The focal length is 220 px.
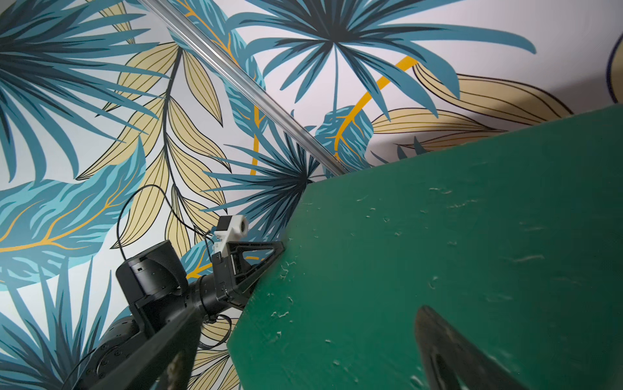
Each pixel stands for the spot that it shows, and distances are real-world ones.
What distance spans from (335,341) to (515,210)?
0.150 m

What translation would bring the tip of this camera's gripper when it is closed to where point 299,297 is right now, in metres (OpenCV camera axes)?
(-0.007, 0.055, 0.139)

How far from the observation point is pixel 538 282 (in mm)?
109

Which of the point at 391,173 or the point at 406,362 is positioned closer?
the point at 406,362

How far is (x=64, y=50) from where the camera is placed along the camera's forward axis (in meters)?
0.436

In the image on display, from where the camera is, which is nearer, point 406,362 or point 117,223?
point 406,362

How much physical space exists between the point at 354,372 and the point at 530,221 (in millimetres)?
139

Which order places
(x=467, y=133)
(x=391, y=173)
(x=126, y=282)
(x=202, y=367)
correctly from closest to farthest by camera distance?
(x=391, y=173) < (x=126, y=282) < (x=467, y=133) < (x=202, y=367)

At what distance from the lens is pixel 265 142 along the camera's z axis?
620mm

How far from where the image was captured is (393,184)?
0.226 metres

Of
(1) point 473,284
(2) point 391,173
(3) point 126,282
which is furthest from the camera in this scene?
(3) point 126,282

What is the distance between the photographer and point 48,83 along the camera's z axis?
428mm

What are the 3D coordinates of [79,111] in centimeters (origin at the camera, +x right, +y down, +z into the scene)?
(-46.7, -15.4, 44.9)

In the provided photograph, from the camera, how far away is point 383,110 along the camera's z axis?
0.398m

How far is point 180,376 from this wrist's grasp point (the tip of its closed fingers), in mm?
51

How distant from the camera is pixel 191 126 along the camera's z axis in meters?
0.538

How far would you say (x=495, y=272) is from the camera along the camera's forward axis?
0.403 ft

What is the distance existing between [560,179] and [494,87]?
19.6 cm

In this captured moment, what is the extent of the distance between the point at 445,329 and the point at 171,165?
1.936ft

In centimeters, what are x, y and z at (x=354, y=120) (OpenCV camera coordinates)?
(10.5, -14.4, 47.0)

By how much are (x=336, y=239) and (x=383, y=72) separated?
25.0cm

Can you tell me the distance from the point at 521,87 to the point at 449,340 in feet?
0.996

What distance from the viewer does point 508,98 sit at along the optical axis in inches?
10.34

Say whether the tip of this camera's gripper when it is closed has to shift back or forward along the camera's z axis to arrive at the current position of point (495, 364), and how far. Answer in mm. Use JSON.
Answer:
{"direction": "back", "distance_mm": 31}

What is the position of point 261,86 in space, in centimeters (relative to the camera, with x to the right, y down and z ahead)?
(-11.7, -25.6, 57.0)

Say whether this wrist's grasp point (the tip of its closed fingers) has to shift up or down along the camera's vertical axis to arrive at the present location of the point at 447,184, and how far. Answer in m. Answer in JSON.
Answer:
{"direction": "up", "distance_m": 0.056}

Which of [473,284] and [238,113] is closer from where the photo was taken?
[473,284]
